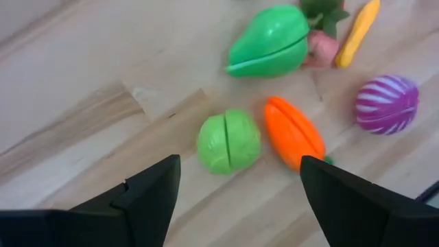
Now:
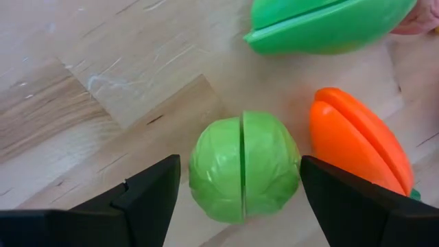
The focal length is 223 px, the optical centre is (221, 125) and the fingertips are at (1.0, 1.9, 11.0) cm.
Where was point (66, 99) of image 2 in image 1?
[120, 102]
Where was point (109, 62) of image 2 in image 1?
[147, 80]
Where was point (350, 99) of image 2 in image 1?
[286, 104]
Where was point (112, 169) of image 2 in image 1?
[144, 146]
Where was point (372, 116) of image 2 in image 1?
[299, 115]
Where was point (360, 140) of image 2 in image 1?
[292, 128]
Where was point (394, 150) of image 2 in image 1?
[313, 134]
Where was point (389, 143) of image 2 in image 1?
[309, 130]
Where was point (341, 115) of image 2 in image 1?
[281, 113]
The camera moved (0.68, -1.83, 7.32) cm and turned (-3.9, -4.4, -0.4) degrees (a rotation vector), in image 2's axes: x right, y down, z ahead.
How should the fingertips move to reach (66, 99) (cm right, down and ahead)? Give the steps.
Match in image 1: (120, 102)
Lens distortion: small
With the camera's turn undone = (120, 102) rotated by (3.9, 4.4, 0.4) degrees = (139, 87)
Disparity in x = 139 − 66 = 73 px
Pixels from centre = 139 − 221 = -82 px
Depth = (focal length × move right − pixels from centre × move ahead) ÷ disparity = (223 × 0.68 − (-82) × 7.32) ÷ 73 = (151.64 − (-600.24)) ÷ 73 = 751.88 ÷ 73 = 10.3 cm
Right of the camera = (x − centre x) × depth ÷ focal length = (66 − 221) × 10.3 ÷ 223 = -7.2 cm
Down from the camera = (y − centre y) × depth ÷ focal length = (99 − 125) × 10.3 ÷ 223 = -1.2 cm
Offset = (right, down, depth) − fingertips = (-7.2, -1.2, 10.3) − (1.0, 1.9, 11.0) = (-8.2, -3.1, -0.7) cm
Between the fingers? no
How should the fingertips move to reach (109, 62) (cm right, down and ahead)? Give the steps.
Match in image 1: (147, 80)
Lens distortion: small
With the camera's turn undone = (147, 80) rotated by (3.9, 4.4, 0.4) degrees = (165, 65)
Disparity in x = 165 − 109 = 56 px
Pixels from centre = 165 − 221 = -56 px
Depth = (focal length × move right − pixels from centre × move ahead) ÷ disparity = (223 × 0.68 − (-56) × 7.32) ÷ 56 = (151.64 − (-409.92)) ÷ 56 = 561.56 ÷ 56 = 10.0 cm
Right of the camera = (x − centre x) × depth ÷ focal length = (109 − 221) × 10.0 ÷ 223 = -5.0 cm
Down from the camera = (y − centre y) × depth ÷ focal length = (62 − 125) × 10.0 ÷ 223 = -2.8 cm
Offset = (right, down, depth) − fingertips = (-5.0, -2.8, 10.0) − (1.0, 1.9, 11.0) = (-6.0, -4.7, -1.0) cm
Between the fingers? no
